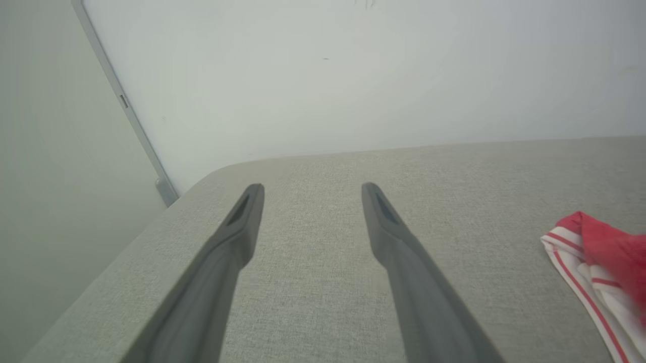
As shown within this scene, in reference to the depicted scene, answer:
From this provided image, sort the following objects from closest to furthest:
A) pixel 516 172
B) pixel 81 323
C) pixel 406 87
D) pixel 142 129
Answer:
pixel 81 323, pixel 516 172, pixel 406 87, pixel 142 129

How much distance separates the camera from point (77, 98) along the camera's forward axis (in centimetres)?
60.2

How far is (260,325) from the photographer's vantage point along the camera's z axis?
0.207 metres

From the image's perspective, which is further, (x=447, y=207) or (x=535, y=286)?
(x=447, y=207)

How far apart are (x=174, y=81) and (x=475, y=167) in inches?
30.16

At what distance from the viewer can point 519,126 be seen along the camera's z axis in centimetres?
58.1

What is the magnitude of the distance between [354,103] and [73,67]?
2.374 feet

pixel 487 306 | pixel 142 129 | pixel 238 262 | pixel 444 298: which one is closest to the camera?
pixel 444 298

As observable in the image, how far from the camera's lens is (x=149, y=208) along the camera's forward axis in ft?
2.658

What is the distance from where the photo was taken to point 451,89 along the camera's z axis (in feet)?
1.863

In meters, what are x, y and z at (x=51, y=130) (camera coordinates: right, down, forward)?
(-0.647, -0.104, 0.549)

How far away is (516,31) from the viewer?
489mm

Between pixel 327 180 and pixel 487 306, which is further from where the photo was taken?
pixel 327 180

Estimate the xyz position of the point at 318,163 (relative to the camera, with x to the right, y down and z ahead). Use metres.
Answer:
(-0.008, -0.019, 0.459)

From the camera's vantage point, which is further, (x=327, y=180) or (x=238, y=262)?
(x=327, y=180)

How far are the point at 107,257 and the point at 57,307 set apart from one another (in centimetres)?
15.6

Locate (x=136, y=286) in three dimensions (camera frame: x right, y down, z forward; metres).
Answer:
(-0.215, 0.130, 0.273)

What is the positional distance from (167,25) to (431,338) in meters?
0.811

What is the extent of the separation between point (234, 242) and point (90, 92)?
0.850m

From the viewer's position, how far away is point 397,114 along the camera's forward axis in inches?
24.32

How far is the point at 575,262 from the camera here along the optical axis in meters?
0.198

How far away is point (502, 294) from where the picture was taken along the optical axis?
0.192 metres

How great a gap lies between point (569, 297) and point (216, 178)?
1.720 ft
